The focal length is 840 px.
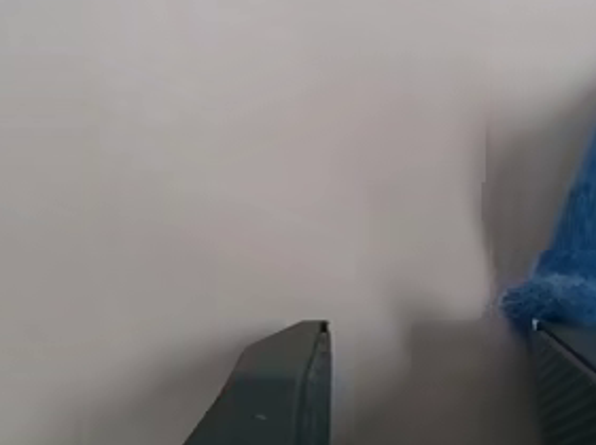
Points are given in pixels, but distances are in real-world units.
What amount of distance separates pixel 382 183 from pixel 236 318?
3.5 cm

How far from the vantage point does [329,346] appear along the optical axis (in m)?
0.102

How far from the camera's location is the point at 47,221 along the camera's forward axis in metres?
0.104

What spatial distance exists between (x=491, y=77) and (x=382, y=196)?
0.040 meters

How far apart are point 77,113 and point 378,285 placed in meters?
0.047

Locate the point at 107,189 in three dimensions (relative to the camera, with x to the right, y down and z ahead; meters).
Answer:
(-0.024, -0.004, 0.109)

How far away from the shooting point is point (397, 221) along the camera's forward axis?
121mm

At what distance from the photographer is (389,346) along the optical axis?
4.19 inches

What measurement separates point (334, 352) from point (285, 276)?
0.012m

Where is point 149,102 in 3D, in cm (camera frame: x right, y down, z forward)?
(-2.1, -1.7, 12.1)

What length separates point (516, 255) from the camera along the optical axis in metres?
0.123

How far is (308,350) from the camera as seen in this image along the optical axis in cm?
9.7

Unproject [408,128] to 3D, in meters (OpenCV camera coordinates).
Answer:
(0.018, -0.015, 0.134)

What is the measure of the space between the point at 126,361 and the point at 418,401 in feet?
0.117

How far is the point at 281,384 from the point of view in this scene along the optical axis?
9.0 cm

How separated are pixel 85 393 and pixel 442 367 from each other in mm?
44

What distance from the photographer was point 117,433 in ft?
0.291

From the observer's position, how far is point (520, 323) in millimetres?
112
